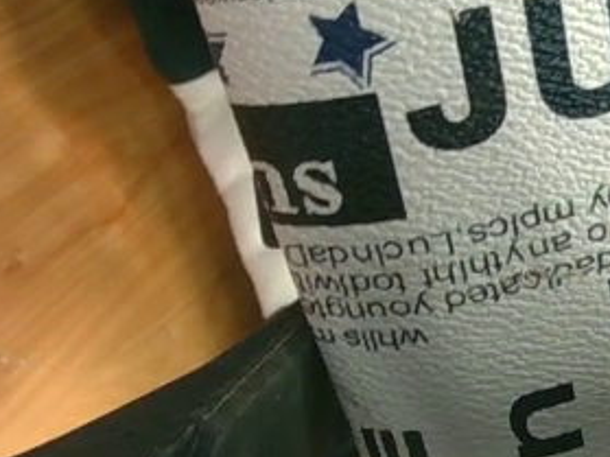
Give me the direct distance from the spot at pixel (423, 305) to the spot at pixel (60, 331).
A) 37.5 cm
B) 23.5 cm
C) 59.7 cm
A) 37.5 cm
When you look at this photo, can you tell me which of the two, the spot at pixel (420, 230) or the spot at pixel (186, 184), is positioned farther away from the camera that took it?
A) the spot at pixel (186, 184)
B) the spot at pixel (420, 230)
A) the spot at pixel (186, 184)
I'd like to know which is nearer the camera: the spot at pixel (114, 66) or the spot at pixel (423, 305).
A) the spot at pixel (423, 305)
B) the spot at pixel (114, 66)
A) the spot at pixel (423, 305)
